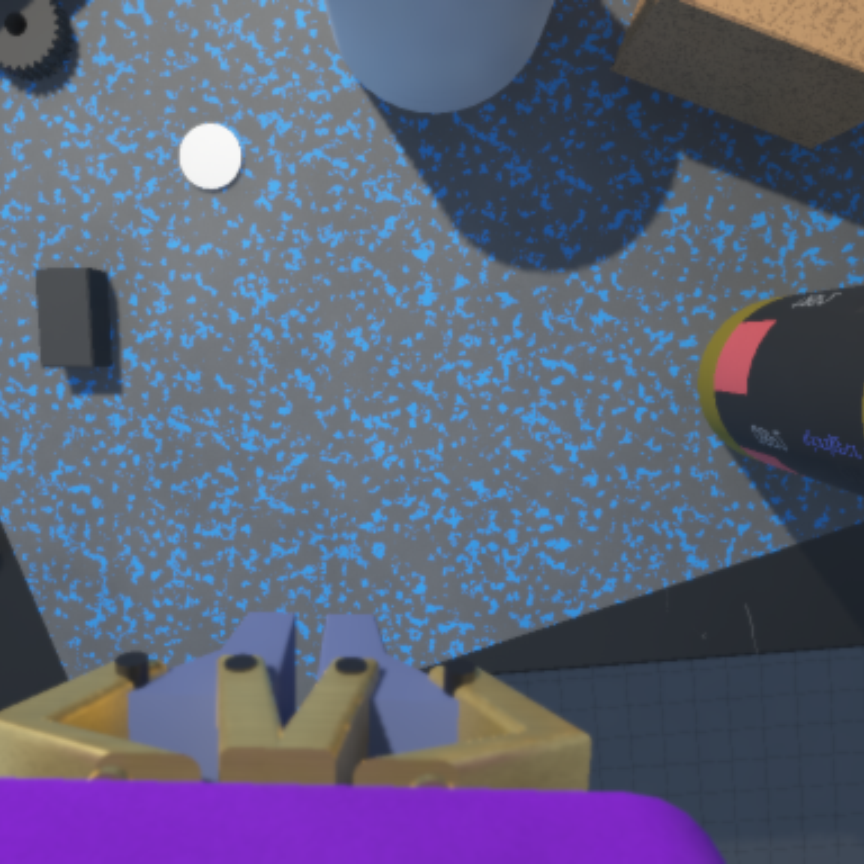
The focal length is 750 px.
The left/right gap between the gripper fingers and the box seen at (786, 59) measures 12.4 centimeters right.
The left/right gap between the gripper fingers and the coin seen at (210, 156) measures 4.7 centimeters left.
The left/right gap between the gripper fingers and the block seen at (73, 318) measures 9.3 centimeters left.
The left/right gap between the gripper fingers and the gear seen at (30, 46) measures 10.6 centimeters left.
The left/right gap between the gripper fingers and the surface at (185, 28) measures 5.5 centimeters left.
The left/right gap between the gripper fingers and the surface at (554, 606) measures 7.7 centimeters right.
